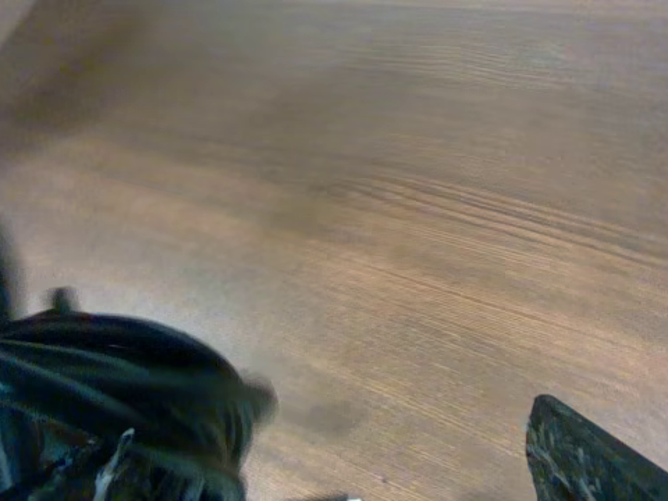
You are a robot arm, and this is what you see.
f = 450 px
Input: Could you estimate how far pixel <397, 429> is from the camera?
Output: Depth: 368 mm.
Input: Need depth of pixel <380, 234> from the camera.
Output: 443 mm.
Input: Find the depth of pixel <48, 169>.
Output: Pixel <48, 169> sits about 653 mm away.
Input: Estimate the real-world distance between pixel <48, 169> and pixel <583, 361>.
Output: Around 699 mm.
